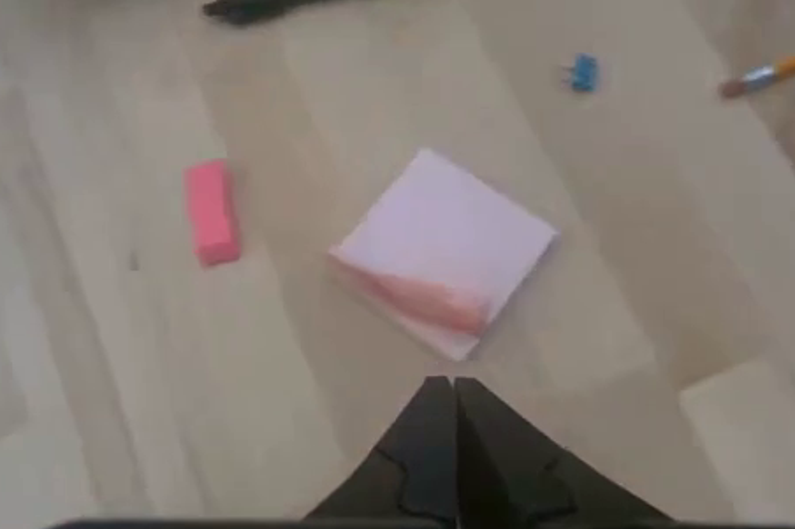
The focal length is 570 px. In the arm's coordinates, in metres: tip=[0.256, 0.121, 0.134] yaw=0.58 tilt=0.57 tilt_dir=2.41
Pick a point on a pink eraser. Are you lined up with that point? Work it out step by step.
Pink eraser: pixel (206, 178)
Where the gripper would land: (471, 417)
Offset right in the picture ≈ -0.127 m
Offset up in the picture ≈ 0.116 m
Picture right, in the arm's axes = (cos(yaw), sin(yaw)) = (cos(0.58), sin(0.58)) = (0.836, 0.548)
Picture up, in the arm's axes = (-sin(yaw), cos(yaw)) = (-0.548, 0.836)
Move = offset right × picture right + offset up × picture up = -0.127 × (0.836, 0.548) + 0.116 × (-0.548, 0.836) = (-0.170, 0.027) m
Goal = tip + move = (0.256, 0.121) + (-0.170, 0.027) = (0.086, 0.148) m
Length of the move = √((-0.170)² + 0.027²) = 0.172 m
Lined up (within 0.02 m)? 0.172 ≥ 0.02, so no
